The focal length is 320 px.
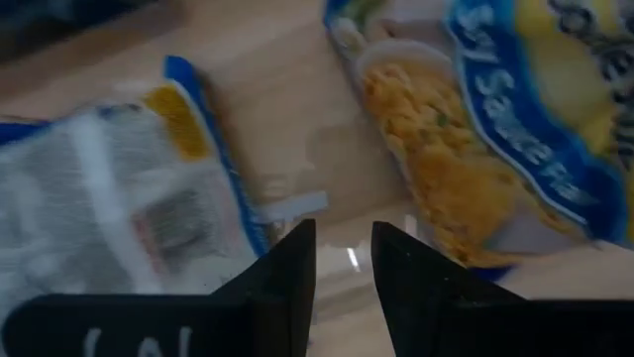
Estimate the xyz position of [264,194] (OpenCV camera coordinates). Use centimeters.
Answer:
(-2.6, 0.6, 15.3)

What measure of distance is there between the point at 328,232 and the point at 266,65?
8.2 cm

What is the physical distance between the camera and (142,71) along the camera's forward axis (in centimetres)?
15.2

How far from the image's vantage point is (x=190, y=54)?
0.490ft

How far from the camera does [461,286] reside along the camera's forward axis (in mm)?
63

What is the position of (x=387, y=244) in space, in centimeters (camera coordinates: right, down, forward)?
(1.8, 1.7, 8.7)

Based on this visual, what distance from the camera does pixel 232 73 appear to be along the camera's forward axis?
149 mm

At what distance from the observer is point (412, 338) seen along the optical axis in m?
0.07

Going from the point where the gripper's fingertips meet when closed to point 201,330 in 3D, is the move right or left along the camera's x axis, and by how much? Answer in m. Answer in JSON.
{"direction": "left", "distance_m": 0.023}

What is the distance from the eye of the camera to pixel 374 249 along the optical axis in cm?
9.9

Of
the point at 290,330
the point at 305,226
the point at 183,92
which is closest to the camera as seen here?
the point at 290,330

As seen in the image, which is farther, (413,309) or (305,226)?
(305,226)

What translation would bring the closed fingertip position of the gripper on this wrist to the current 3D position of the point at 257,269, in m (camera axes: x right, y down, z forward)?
(-0.024, 0.000, -0.039)

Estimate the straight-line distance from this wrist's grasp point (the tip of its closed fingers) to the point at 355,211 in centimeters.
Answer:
4.1

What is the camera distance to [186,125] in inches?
5.11

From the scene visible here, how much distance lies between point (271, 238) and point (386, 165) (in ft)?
0.21

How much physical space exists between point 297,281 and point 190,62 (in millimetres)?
125

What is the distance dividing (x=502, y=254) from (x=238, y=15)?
0.15 meters

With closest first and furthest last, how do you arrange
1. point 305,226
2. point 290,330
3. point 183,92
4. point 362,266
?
point 290,330 < point 305,226 < point 183,92 < point 362,266

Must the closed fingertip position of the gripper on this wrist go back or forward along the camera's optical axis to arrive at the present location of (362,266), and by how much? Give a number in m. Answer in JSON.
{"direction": "forward", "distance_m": 0.043}

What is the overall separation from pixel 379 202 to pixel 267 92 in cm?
7.3

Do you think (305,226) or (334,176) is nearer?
(305,226)

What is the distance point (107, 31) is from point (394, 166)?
0.494 feet

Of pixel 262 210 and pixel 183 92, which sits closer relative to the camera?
pixel 183 92

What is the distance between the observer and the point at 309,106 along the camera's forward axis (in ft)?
0.48

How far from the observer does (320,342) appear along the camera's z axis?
0.16 m

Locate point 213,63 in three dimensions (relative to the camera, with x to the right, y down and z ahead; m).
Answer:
(-0.049, -0.055, 0.149)
